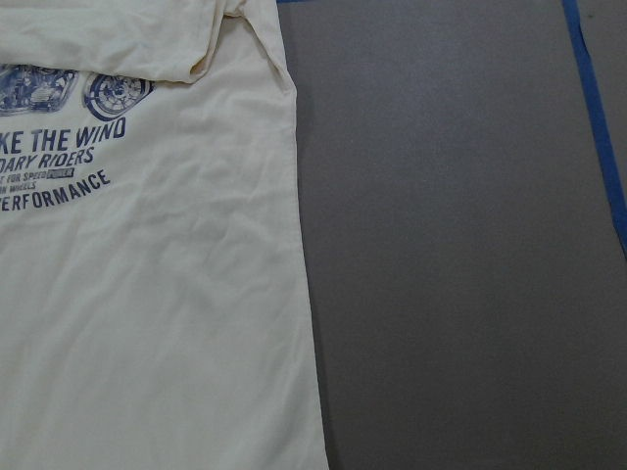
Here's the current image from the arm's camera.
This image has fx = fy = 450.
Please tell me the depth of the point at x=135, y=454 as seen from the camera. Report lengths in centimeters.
roughly 24.8 centimeters
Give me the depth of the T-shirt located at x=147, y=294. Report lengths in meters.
roughly 0.276 meters
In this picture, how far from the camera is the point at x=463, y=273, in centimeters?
roughly 26.7 centimeters
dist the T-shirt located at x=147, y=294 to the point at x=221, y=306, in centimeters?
roughly 4.7 centimeters
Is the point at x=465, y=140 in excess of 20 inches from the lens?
no
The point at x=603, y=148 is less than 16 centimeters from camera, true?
no
